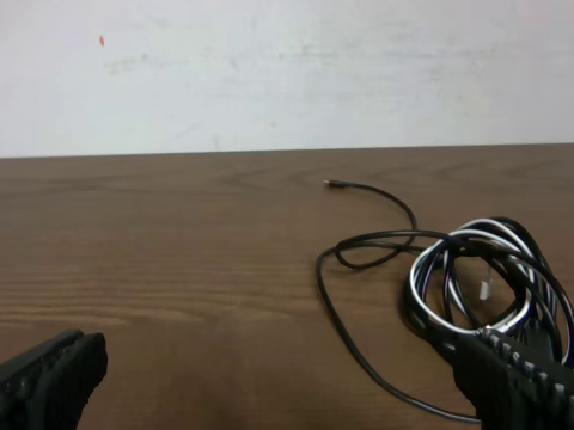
range point (73, 247) to the pale wall near (256, 72): 33 cm.
depth to the pale wall near (256, 72): 54 cm.
distance camera to point (55, 88): 54 cm.
true distance point (525, 159) to point (168, 412): 58 cm.
closest between point (168, 412) and point (256, 38): Point (168, 412).
